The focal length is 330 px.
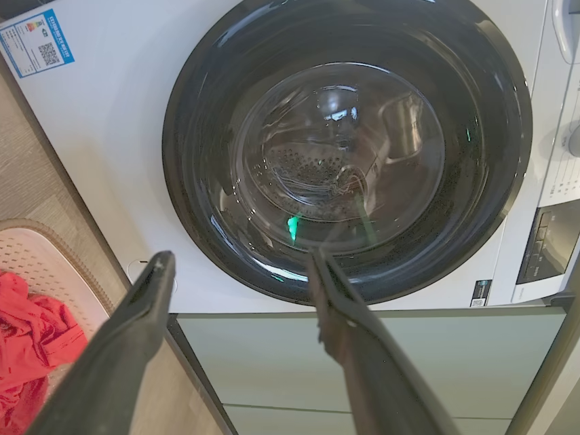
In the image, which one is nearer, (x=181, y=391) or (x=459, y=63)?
(x=459, y=63)

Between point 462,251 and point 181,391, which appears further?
point 181,391

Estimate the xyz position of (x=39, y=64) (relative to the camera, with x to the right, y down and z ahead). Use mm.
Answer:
(-363, -224, 435)

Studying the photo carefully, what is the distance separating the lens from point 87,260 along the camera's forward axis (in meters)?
0.602

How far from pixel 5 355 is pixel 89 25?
0.431m

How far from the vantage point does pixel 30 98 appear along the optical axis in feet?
1.536

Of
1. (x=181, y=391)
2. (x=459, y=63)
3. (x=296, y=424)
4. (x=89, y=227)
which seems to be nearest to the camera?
(x=459, y=63)

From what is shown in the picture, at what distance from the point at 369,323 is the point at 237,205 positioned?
45.3cm

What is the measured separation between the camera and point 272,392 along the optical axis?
91.3 centimetres

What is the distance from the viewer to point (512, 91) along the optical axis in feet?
1.223

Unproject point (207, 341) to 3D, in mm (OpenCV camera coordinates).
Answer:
(-202, 304, 798)

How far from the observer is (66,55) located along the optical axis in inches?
16.73

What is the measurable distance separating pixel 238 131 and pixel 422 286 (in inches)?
14.52

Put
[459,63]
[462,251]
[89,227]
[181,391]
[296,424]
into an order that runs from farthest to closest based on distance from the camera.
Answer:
1. [296,424]
2. [181,391]
3. [89,227]
4. [462,251]
5. [459,63]

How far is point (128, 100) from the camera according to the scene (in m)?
0.452

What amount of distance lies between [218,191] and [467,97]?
0.338 meters

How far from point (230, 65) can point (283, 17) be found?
0.081m

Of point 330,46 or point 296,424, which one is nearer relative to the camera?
point 330,46

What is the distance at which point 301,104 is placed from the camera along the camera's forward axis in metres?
0.462

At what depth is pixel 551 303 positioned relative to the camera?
2.026ft

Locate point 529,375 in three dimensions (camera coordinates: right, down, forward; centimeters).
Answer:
(48.7, 32.3, 72.1)

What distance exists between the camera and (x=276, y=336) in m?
0.753

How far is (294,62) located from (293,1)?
2.87 inches
